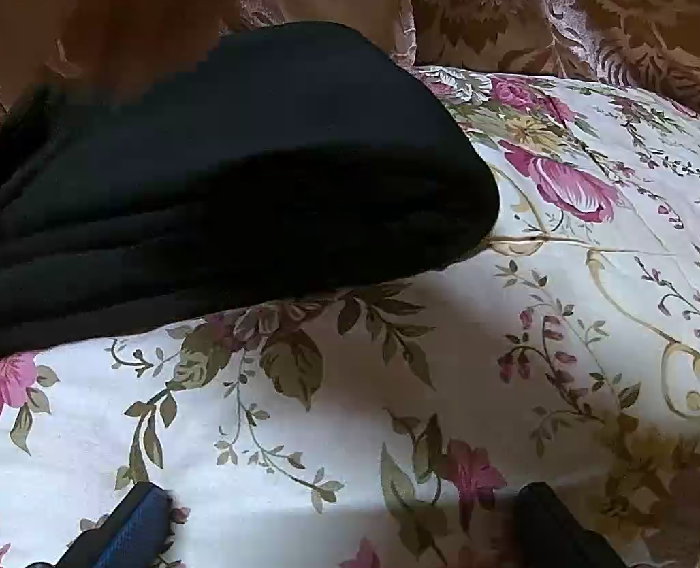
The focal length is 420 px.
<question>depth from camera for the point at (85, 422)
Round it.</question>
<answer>The camera is 10 cm from the point at (85, 422).</answer>
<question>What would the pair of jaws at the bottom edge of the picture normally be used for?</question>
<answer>Gripping and picking things up</answer>
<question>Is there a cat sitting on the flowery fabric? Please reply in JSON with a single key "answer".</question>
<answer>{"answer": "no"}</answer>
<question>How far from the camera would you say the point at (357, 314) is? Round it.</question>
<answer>About 13 cm from the camera.</answer>
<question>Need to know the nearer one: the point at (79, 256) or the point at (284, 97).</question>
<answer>Should be the point at (79, 256).</answer>
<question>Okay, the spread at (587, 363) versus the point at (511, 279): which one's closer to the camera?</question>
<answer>The spread at (587, 363).</answer>
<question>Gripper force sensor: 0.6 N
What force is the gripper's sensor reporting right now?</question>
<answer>0.6 N</answer>
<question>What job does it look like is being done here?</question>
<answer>Folding or arranging dark cloth</answer>
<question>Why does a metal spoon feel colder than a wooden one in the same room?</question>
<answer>Metal conducts heat away from your hand faster than wood does.</answer>
